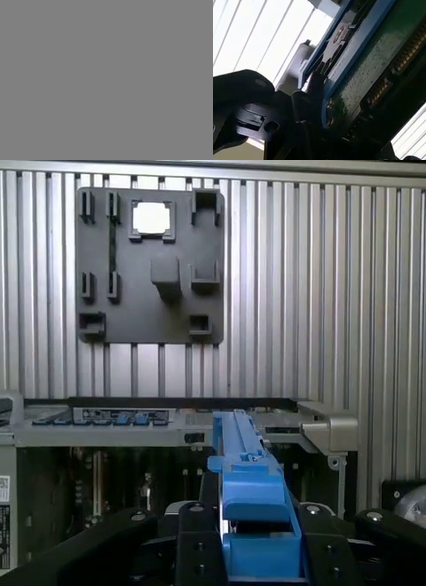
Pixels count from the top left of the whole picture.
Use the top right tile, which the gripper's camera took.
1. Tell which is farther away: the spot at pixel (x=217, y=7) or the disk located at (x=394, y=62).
the spot at pixel (x=217, y=7)
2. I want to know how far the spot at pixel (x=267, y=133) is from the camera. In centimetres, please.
10.9cm
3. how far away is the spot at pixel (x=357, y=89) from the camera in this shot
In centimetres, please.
11.1cm
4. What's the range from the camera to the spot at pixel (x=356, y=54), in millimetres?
121mm
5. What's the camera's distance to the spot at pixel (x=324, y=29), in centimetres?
50.2cm
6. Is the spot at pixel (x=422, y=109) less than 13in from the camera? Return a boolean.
false
